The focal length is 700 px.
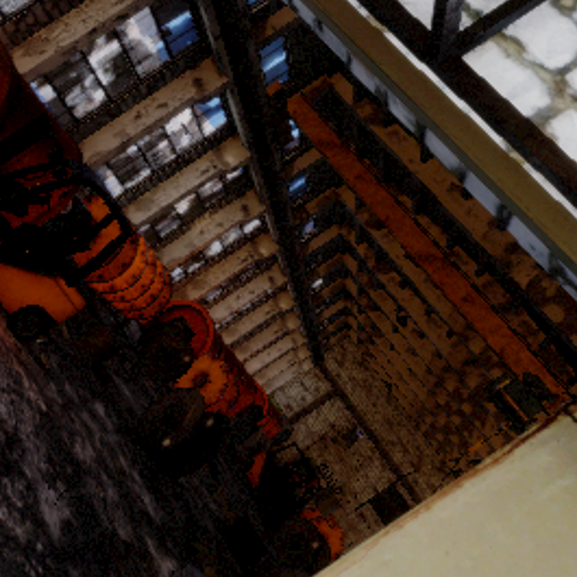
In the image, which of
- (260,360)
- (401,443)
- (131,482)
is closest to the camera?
(131,482)

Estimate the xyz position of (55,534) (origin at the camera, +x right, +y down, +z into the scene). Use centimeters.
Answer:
(-253, 260, 751)

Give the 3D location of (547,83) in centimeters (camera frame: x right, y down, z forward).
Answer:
(95, -79, 276)

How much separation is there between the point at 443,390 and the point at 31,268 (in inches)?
1404

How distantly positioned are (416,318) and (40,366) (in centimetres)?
2628

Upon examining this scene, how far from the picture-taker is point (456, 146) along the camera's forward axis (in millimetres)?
2726

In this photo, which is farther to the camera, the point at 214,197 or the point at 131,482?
the point at 214,197

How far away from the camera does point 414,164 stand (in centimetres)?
2244

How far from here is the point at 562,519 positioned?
2.07 meters

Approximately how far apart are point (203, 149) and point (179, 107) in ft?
13.6

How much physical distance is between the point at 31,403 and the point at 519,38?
7.84 m

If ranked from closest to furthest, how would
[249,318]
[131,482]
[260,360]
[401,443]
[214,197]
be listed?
1. [131,482]
2. [214,197]
3. [249,318]
4. [260,360]
5. [401,443]

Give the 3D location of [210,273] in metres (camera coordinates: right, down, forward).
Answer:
(-3.71, -0.81, 31.53)

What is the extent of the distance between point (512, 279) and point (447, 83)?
19.3m

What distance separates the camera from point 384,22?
287 centimetres

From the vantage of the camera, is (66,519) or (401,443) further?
(401,443)

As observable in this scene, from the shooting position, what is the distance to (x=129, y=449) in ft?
41.8

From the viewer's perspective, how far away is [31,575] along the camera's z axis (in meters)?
6.55

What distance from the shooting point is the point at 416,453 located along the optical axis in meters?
55.3

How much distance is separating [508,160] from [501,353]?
692 inches

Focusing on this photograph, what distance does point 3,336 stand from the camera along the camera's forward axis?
9.41 m

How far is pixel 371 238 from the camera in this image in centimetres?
3481

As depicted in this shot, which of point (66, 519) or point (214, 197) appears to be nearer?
point (66, 519)
